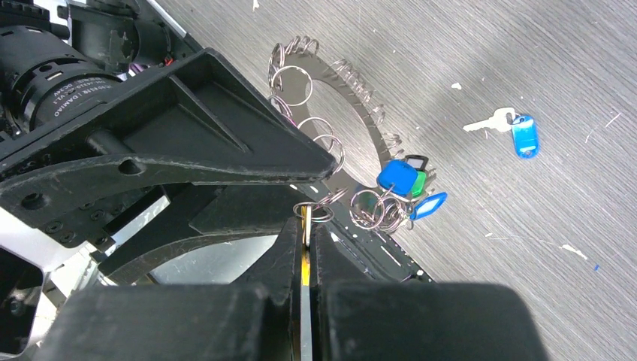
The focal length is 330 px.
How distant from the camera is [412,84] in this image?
0.387 meters

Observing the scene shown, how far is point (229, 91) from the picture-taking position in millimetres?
154

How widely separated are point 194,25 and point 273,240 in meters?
0.344

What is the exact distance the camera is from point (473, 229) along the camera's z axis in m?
0.407

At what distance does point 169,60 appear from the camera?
19.16 inches

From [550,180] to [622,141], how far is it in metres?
0.072

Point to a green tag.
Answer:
(419,182)

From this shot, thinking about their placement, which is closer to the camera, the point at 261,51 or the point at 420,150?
the point at 420,150

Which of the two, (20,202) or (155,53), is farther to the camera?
(155,53)

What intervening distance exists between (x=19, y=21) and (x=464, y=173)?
16.60 inches

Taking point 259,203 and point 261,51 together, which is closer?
point 259,203

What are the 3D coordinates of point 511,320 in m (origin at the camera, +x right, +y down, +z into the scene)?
(0.020, 0.014, 0.032)

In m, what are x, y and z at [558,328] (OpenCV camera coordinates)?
(0.305, 0.180, 0.402)

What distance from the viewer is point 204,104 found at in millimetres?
148

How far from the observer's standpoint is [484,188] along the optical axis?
39.0 cm

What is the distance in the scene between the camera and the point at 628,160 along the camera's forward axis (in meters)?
0.331

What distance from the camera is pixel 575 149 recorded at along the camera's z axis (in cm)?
34.5

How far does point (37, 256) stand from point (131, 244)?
41 millimetres
